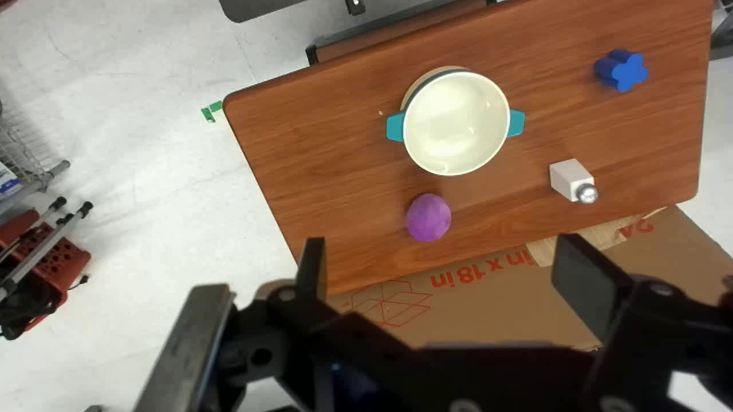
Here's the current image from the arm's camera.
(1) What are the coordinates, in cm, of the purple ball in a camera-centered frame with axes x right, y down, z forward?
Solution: (8.7, 0.8, 58.4)
